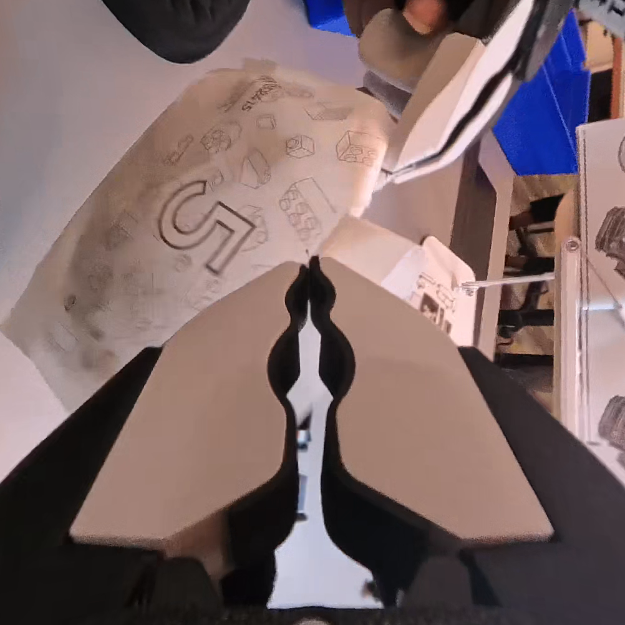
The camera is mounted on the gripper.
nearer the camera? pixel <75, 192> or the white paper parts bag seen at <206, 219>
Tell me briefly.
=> The white paper parts bag seen at <206, 219> is the nearer one.
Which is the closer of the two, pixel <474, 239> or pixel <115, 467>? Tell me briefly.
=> Going with pixel <115, 467>.
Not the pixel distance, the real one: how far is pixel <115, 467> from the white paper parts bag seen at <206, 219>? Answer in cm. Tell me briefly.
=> About 10.7 cm apart.
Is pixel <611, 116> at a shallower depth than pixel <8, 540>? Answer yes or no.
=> No
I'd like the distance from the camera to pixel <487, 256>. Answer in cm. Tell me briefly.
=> I'd estimate 74.1 cm.
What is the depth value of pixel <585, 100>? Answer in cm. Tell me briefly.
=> I'd say 83.0 cm.
